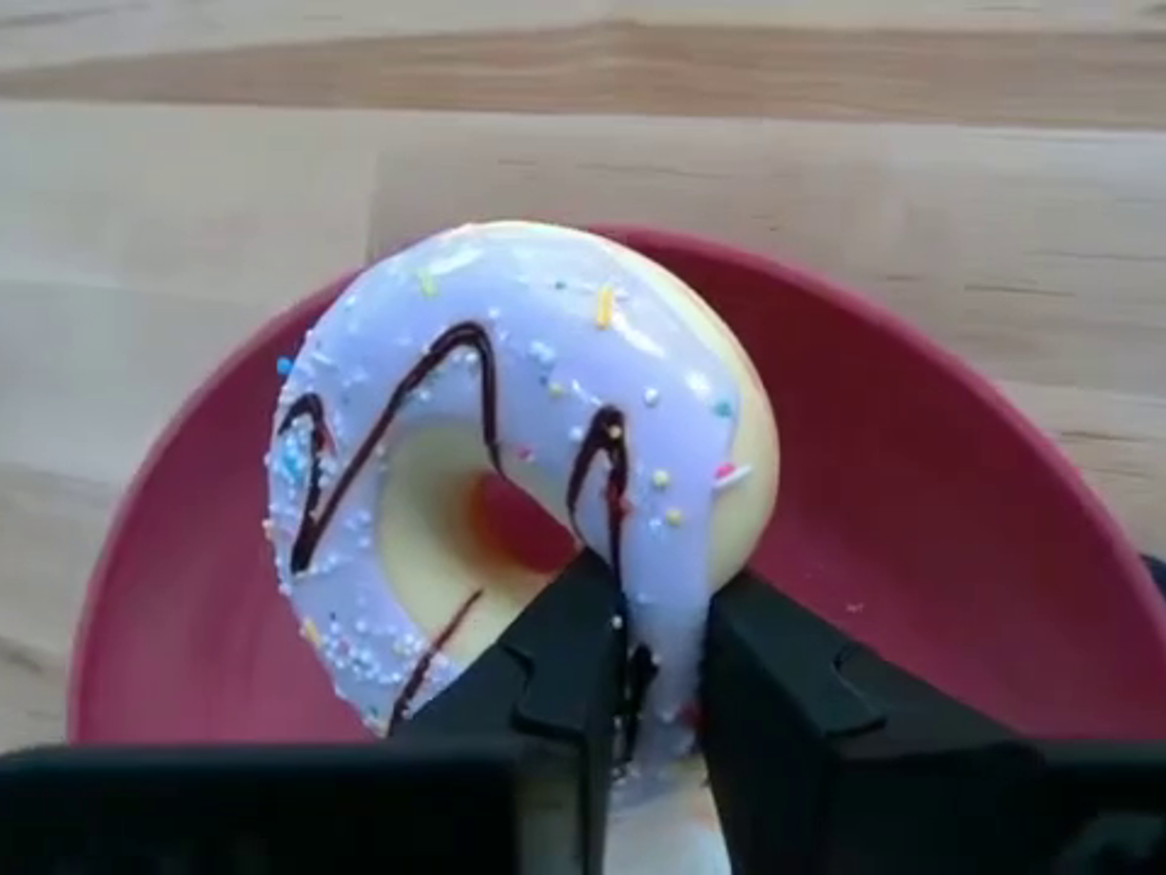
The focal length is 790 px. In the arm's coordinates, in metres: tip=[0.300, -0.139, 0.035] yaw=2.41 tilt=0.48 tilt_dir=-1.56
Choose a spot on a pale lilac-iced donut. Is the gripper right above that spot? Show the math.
Pale lilac-iced donut: pixel (496, 463)
Where the gripper would land: (655, 574)
Gap right in the picture ≈ -0.017 m
Gap up in the picture ≈ 0.016 m
Picture right, in the arm's axes = (cos(yaw), sin(yaw)) = (cos(2.41), sin(2.41)) = (-0.744, 0.668)
Picture up, in the arm's axes = (-sin(yaw), cos(yaw)) = (-0.668, -0.744)
Move = gap right × picture right + gap up × picture up = -0.017 × (-0.744, 0.668) + 0.016 × (-0.668, -0.744) = (0.002, -0.023) m
Goal = tip + move = (0.300, -0.139) + (0.002, -0.023) = (0.302, -0.162) m
Distance to move = √(0.002² + (-0.023)²) = 0.023 m
Lined up (within 0.02 m)? 0.023 ≥ 0.02, so no
